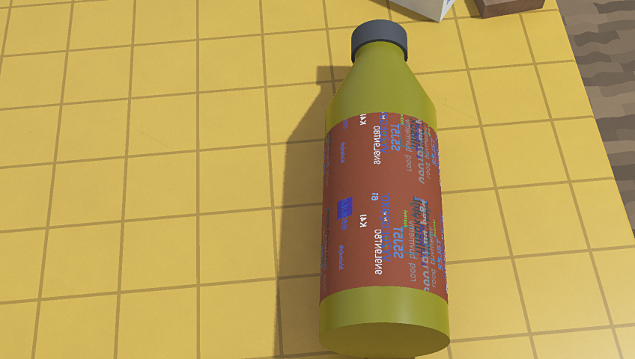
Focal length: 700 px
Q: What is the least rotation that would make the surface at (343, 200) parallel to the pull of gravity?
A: 49 degrees
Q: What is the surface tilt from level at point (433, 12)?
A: 90 degrees
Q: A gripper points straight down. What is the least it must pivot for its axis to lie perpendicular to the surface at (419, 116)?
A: 38 degrees
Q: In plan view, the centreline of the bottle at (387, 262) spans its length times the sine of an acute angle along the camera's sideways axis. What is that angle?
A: 5 degrees
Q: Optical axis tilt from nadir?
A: 29 degrees
